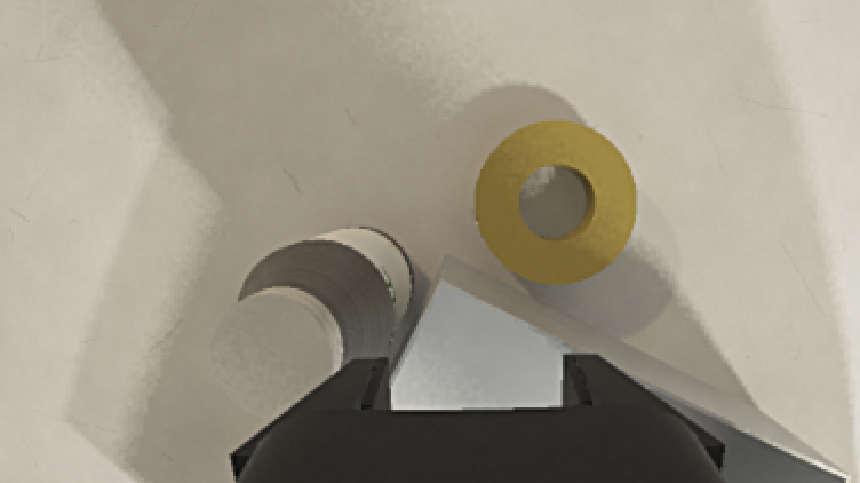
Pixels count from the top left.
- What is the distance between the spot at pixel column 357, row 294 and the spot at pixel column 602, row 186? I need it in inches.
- 5 inches.
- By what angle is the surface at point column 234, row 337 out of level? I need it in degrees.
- 0°.
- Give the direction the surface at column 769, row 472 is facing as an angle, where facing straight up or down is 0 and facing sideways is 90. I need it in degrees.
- 90°.
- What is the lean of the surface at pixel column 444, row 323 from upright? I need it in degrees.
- 90°.
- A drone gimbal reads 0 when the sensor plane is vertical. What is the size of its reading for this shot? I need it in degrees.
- 85°.
